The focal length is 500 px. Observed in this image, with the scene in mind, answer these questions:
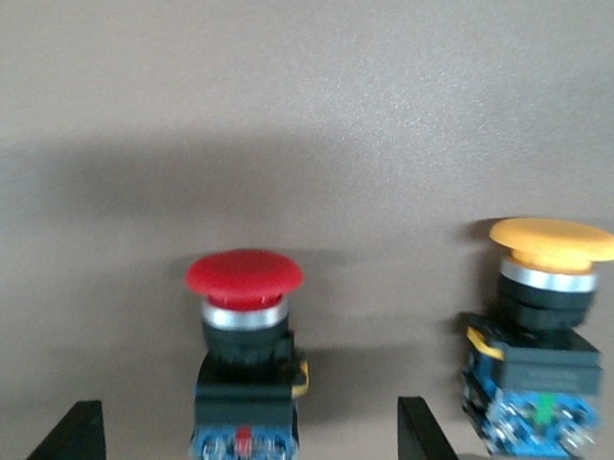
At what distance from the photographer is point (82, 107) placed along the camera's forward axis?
0.171 metres

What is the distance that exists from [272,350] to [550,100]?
12.9 centimetres

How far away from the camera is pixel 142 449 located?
7.61 inches

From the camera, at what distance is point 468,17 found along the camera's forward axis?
0.561 feet

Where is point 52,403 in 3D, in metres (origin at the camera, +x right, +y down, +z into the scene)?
(-0.099, 0.067, 0.188)

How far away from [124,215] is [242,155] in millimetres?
48

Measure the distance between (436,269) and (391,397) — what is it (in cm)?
5.3

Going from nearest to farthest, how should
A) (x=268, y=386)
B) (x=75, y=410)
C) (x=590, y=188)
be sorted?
(x=75, y=410), (x=268, y=386), (x=590, y=188)

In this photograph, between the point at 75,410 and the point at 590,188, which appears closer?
the point at 75,410

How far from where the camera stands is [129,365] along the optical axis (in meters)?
0.188

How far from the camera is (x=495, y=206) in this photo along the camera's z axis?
7.17 inches

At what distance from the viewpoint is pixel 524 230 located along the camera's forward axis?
0.537 ft

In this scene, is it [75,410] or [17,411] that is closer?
[75,410]

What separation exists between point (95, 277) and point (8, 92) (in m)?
0.072

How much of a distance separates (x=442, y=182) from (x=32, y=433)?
183 millimetres

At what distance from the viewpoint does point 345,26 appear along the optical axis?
170 mm

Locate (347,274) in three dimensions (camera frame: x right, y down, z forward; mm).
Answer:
(14, 16, 185)

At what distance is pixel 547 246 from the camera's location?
0.514ft

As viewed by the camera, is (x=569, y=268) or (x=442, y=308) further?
(x=442, y=308)

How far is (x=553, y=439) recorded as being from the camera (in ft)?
0.550

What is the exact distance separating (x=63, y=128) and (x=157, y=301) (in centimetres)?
7.0

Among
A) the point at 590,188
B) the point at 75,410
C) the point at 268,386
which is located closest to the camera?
the point at 75,410

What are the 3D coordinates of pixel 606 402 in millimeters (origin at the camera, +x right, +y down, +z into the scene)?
(115, 66, 197)
